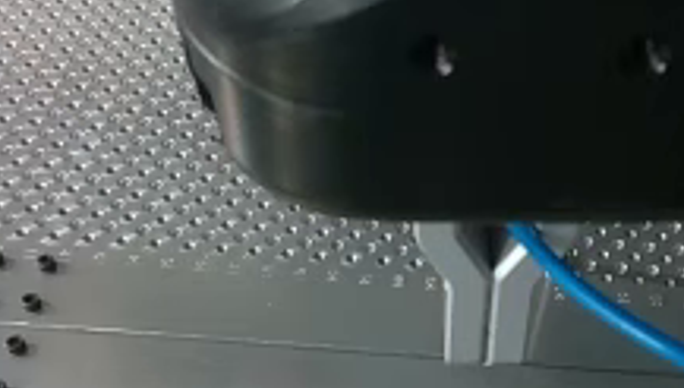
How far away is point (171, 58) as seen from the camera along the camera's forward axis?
73.1 cm

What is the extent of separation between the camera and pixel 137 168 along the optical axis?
0.644 metres

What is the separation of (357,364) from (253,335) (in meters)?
0.062

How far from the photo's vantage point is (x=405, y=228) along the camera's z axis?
0.613 meters

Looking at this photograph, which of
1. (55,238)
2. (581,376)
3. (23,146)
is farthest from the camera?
(23,146)

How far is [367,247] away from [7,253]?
0.214 metres

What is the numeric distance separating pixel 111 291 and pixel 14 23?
0.282 metres

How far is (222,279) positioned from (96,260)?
3.00 inches

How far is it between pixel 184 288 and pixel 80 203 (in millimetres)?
100

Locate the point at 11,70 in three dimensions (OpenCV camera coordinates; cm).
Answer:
(-23.3, -8.5, 71.2)

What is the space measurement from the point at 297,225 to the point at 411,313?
0.327ft

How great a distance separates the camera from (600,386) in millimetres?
526

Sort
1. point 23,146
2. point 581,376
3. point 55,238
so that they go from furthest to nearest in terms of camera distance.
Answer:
point 23,146
point 55,238
point 581,376

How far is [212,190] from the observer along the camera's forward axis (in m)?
0.632

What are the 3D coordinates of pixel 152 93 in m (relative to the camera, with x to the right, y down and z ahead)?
(-0.133, -0.070, 0.700)

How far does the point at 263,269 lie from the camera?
58.3 cm

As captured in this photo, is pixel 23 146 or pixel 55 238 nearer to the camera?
pixel 55 238

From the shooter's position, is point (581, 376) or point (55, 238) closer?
point (581, 376)

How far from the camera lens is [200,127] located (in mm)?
676

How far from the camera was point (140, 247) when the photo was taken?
0.593 meters

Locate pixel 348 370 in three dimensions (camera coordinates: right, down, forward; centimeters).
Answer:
(0.3, 9.9, 53.0)

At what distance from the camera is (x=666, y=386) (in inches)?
20.74
